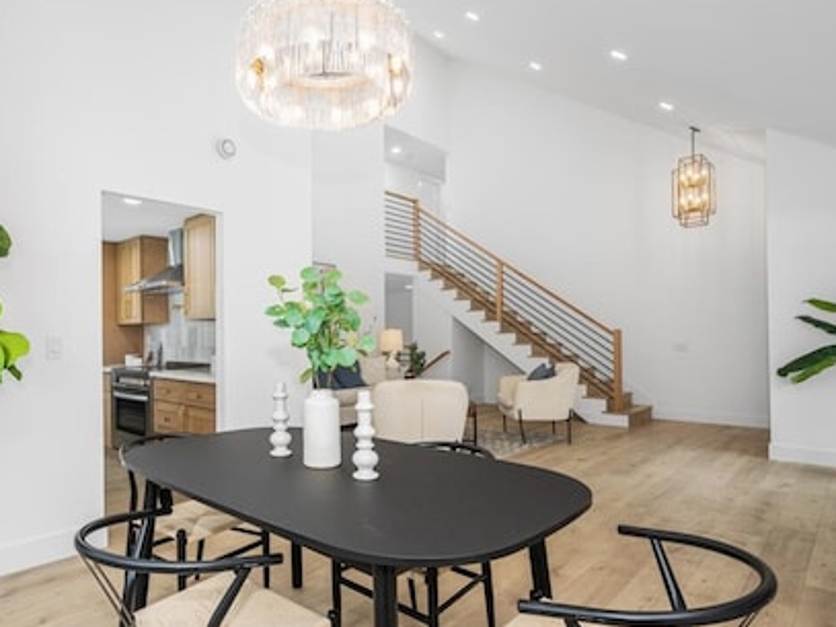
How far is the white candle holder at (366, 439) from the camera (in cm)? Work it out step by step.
Edge pixels: (365, 388), (365, 480)
Real size ≈ 28.5 cm
Size in the image = 480 − 388 = 92 px
Focal length ≈ 550 px
Distance from the camera = focal length × real size ÷ size in the image = 550 × 28.5 ÷ 92 = 170.4 cm
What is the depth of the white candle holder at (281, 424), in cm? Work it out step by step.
Edge pixels: (280, 382), (279, 457)
Real size ≈ 27.9 cm
Size in the image = √((280 − 279)² + (457 − 382)²) = 75 px
Distance from the camera = focal length × real size ÷ size in the image = 550 × 27.9 ÷ 75 = 204.6 cm
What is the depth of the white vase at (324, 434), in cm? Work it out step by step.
Edge pixels: (322, 388), (322, 469)
Real size ≈ 27.6 cm
Size in the image = 469 − 388 = 81 px
Distance from the camera = focal length × real size ÷ size in the image = 550 × 27.6 ÷ 81 = 187.4 cm
